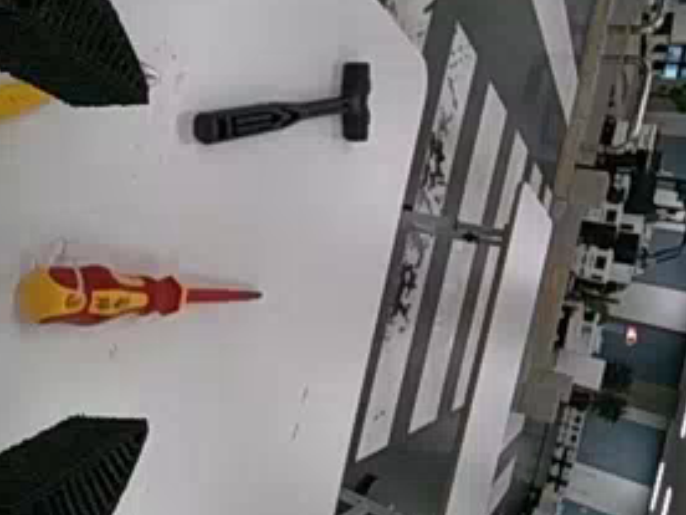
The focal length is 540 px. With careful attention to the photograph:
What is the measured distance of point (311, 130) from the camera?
463mm

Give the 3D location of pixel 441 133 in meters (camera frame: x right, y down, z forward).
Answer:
(0.505, -0.640, 2.774)

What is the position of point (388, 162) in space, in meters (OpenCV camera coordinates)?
(0.052, -0.106, 0.606)

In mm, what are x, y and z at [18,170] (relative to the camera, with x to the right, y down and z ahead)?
(-156, -42, 259)

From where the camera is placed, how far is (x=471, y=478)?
143.6cm

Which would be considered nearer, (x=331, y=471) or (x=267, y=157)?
(x=267, y=157)

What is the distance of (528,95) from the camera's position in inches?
165.92

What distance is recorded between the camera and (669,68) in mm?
11603

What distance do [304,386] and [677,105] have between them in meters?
13.59

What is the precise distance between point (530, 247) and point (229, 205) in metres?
1.25

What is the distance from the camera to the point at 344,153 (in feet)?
1.70

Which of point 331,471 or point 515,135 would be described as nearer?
point 331,471

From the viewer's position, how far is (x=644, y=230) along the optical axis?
9.03 m

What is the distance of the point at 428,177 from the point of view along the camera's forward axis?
107.83 inches

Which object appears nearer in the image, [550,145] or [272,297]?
[272,297]

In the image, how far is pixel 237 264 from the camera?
41.4cm

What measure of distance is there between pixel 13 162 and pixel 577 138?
6673 millimetres

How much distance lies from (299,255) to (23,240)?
9.83 inches

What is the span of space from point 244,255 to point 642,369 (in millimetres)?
13694

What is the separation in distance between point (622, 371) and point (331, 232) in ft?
44.27

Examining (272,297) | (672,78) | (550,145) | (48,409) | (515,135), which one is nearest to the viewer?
(48,409)

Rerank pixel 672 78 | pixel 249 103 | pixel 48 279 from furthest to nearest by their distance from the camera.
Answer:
1. pixel 672 78
2. pixel 249 103
3. pixel 48 279

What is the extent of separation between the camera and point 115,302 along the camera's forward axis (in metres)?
0.28
